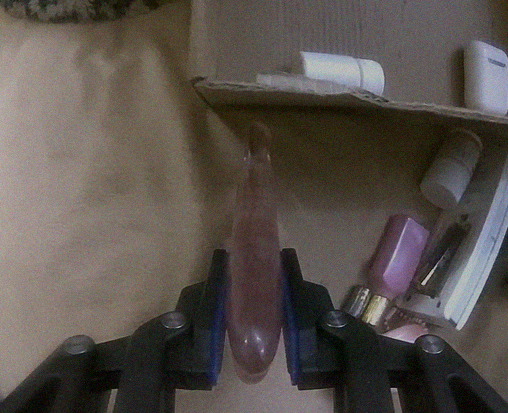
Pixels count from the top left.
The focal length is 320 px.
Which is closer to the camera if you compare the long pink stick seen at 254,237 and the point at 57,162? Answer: the long pink stick seen at 254,237
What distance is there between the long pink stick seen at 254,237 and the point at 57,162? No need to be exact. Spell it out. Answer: twelve centimetres
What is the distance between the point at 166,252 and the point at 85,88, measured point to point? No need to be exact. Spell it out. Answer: ten centimetres
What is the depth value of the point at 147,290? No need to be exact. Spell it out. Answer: fifteen centimetres
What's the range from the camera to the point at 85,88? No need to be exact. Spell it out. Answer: fifteen centimetres
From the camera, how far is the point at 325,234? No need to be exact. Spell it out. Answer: sixteen centimetres
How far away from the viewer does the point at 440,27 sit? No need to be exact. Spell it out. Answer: seventeen centimetres
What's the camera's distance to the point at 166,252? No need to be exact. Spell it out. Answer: fifteen centimetres
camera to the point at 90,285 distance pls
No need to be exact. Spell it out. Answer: fifteen centimetres
